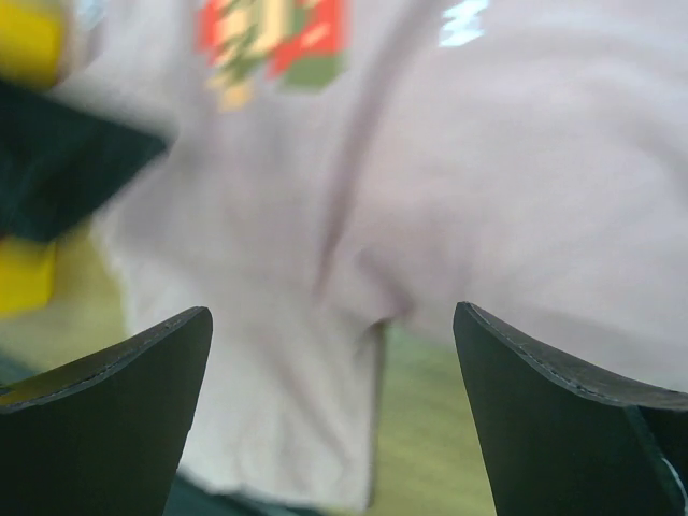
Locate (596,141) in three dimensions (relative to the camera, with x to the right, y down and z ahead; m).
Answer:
(0.114, -0.055, 0.191)

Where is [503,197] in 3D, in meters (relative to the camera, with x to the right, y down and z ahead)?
(0.078, -0.031, 0.209)

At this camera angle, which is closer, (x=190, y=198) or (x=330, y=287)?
(x=330, y=287)

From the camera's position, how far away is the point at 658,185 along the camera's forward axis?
7.25 inches

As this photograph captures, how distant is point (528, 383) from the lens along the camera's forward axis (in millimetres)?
91

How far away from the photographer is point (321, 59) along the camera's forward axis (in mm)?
237

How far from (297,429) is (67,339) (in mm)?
215

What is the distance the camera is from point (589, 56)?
0.189 m

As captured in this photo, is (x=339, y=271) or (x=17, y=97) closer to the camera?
(x=17, y=97)

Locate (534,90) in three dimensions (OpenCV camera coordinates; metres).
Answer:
(0.089, -0.080, 0.199)

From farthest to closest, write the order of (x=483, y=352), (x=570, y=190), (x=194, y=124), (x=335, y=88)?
1. (x=194, y=124)
2. (x=335, y=88)
3. (x=570, y=190)
4. (x=483, y=352)

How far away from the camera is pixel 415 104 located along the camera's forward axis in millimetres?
220

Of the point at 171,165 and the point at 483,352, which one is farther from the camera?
the point at 171,165

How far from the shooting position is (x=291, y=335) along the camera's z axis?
0.262 m

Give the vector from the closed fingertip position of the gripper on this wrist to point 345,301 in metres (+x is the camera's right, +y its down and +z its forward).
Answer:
(0.005, 0.004, 0.097)

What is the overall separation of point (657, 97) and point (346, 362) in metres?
0.199

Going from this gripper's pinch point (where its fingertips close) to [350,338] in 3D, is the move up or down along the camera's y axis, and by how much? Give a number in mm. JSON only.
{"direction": "down", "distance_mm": 25}

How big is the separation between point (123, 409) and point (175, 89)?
24.5cm

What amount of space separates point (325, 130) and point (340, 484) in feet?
0.693

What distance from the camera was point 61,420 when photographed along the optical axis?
0.072 metres

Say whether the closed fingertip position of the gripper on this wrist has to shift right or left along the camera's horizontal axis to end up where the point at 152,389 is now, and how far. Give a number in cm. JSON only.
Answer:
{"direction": "left", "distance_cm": 4.3}

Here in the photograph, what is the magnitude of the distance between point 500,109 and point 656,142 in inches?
2.67

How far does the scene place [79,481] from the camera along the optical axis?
0.076 metres

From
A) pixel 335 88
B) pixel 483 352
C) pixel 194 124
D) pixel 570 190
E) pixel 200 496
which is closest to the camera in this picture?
pixel 483 352

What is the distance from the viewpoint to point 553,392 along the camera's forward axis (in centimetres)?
7.9

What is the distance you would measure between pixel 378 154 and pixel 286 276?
9.1 centimetres

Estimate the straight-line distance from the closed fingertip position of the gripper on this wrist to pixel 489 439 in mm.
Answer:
63
